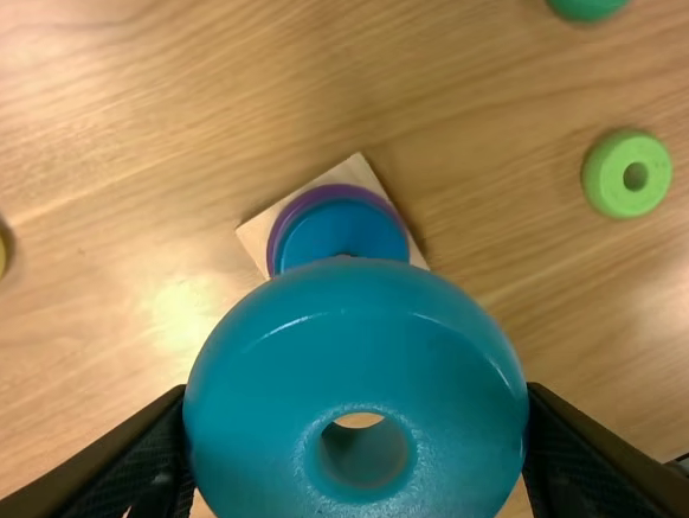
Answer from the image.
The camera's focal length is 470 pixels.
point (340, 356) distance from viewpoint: 7.5cm
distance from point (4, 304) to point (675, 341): 44.4cm
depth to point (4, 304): 27.0cm
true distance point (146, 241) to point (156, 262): 1.4cm
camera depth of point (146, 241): 27.2cm
